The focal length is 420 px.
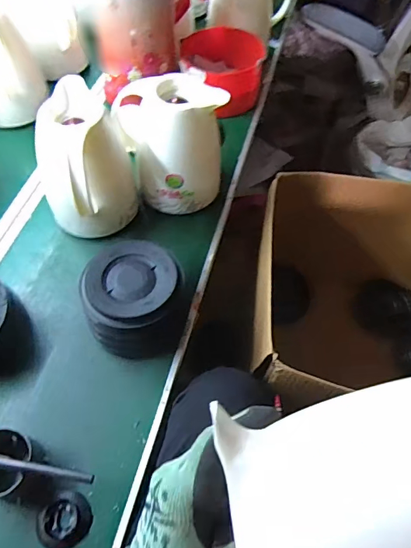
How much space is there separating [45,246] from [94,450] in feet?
1.056

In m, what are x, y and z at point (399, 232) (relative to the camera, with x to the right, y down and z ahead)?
(0.455, -0.096, 0.991)

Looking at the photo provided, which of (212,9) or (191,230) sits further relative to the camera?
(212,9)

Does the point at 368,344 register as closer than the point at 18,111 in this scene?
No

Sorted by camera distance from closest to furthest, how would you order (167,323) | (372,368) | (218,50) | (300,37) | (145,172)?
(167,323)
(145,172)
(218,50)
(372,368)
(300,37)

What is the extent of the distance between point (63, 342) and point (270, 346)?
292 mm

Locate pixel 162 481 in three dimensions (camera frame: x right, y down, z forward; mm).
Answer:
(-28, 133, 271)

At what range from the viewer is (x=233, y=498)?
0.743 feet

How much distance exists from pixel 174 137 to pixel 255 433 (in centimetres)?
47.1

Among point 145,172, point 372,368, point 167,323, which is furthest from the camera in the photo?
point 372,368

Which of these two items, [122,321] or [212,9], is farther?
[212,9]

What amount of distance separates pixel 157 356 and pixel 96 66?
716mm

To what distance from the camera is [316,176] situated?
2.815 ft

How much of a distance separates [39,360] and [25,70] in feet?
1.806

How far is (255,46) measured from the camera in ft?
2.828

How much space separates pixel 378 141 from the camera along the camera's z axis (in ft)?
4.611

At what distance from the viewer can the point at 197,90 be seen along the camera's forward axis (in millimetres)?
645

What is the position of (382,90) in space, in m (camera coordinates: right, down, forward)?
(0.539, -0.558, 1.291)

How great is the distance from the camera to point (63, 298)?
0.618 metres

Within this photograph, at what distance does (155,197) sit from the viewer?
712 mm

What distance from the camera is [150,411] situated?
1.788 ft

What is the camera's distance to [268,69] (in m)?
1.007

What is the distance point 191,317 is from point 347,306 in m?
0.593
